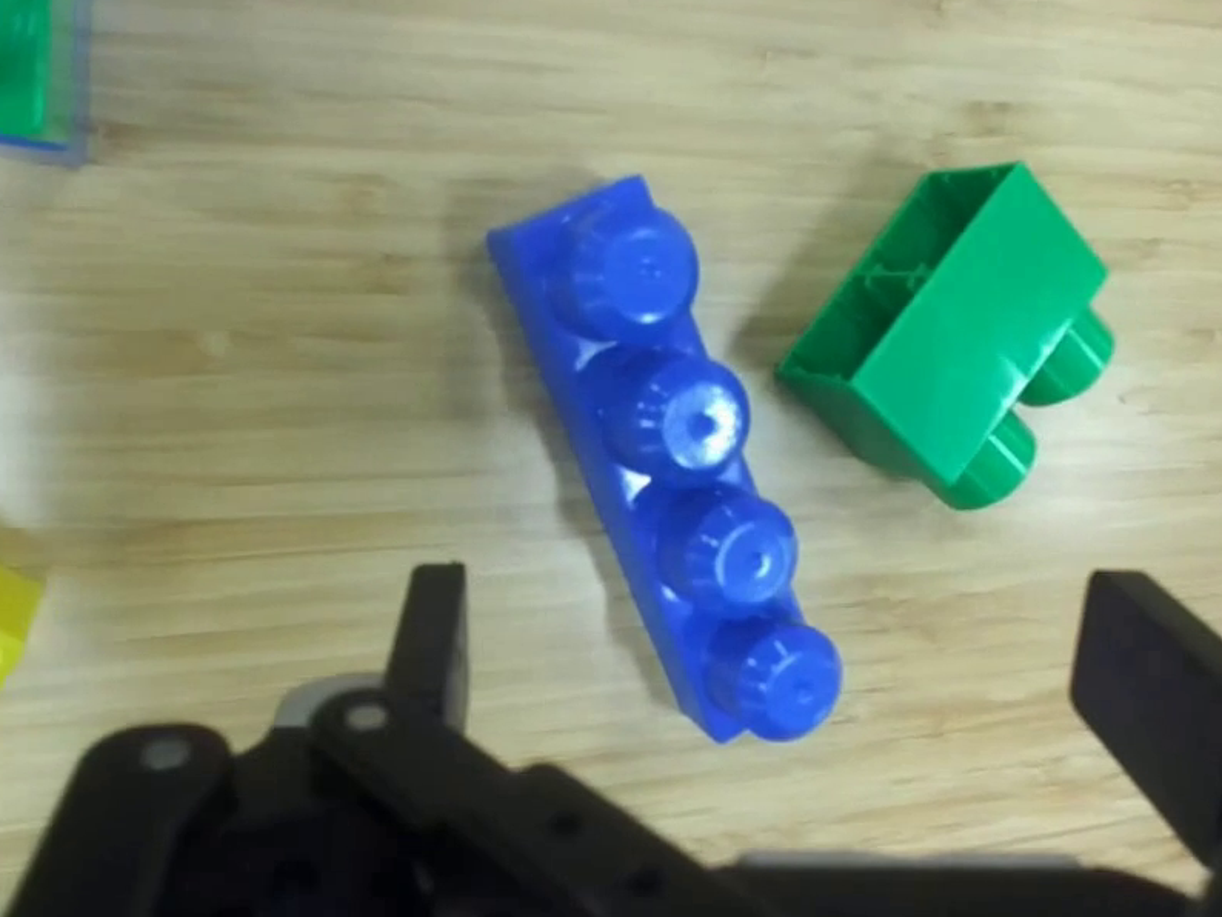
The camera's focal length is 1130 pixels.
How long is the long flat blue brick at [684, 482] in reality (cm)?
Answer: 12.5
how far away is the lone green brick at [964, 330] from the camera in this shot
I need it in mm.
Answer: 253
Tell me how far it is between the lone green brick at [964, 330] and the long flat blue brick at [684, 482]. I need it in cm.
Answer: 7.8
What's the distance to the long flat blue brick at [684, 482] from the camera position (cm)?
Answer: 22.8
